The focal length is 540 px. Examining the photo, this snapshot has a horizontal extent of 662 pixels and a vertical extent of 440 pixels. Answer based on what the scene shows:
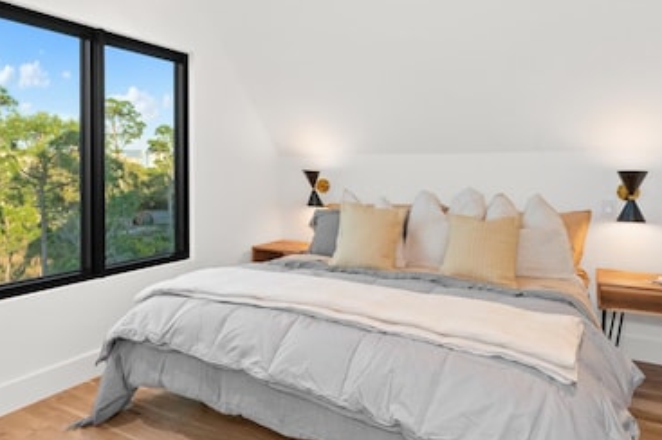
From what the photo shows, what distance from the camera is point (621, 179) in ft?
11.8

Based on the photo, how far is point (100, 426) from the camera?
2.61 metres

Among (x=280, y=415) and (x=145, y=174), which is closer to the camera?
(x=280, y=415)

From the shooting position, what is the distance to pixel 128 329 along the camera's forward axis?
2.54m

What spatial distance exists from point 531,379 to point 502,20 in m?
2.18

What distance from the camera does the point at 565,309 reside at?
8.65 feet

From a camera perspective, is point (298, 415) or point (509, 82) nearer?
point (298, 415)

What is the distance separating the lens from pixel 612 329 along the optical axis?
365cm

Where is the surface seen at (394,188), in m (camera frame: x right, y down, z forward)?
(0.49, -0.27, 4.38)

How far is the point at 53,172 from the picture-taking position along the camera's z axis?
3.03m

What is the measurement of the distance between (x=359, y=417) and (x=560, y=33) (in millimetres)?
2448

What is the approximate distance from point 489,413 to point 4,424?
7.43ft

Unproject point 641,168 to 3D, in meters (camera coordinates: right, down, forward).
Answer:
(1.99, -0.35, 3.65)

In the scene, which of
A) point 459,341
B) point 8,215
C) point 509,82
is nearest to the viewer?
point 459,341

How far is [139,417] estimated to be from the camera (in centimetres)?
272

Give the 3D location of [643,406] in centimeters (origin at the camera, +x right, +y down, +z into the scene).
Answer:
(159, 94, 304)

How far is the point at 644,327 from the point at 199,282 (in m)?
2.85

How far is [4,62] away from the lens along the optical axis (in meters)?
2.72

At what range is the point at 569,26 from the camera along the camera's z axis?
10.2ft

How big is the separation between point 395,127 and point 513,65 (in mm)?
999

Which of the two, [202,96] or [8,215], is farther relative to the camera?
[202,96]

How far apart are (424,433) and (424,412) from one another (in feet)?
0.21

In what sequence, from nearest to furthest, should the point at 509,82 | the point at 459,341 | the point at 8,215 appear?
1. the point at 459,341
2. the point at 8,215
3. the point at 509,82
